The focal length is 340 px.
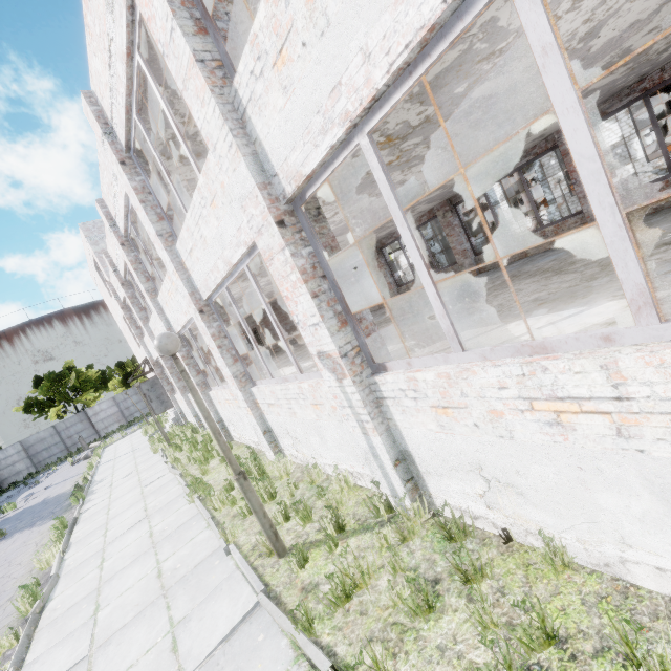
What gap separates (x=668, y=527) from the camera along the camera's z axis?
2.18 m

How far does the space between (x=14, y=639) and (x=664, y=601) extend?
9093 mm

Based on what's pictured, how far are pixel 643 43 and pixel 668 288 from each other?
435cm

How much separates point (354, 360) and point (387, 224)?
931 cm

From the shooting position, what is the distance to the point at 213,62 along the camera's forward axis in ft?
11.9

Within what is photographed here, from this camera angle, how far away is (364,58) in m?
2.35

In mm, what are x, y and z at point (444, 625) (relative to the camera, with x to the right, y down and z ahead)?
(931, 2488, 2879)

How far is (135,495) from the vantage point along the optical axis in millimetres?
10773

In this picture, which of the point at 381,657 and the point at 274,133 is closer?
the point at 381,657

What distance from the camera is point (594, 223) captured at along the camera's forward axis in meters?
9.91

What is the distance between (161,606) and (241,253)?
17.4 ft

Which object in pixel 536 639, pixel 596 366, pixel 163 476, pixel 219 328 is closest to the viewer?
pixel 596 366

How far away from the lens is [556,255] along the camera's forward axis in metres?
9.71

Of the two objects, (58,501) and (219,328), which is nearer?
(219,328)

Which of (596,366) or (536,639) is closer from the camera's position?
(596,366)

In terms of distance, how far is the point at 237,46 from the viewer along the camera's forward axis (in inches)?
150

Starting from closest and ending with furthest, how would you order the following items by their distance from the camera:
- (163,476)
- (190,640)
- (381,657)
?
(381,657) < (190,640) < (163,476)

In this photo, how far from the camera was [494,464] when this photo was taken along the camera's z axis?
10.1 feet

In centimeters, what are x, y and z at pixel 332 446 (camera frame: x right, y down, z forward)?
(-4, 185, 561)

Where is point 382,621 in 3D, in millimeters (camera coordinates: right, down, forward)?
(440, 2694, 3164)

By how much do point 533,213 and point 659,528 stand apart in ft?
101

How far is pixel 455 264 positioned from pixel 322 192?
417 inches

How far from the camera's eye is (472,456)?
3250mm
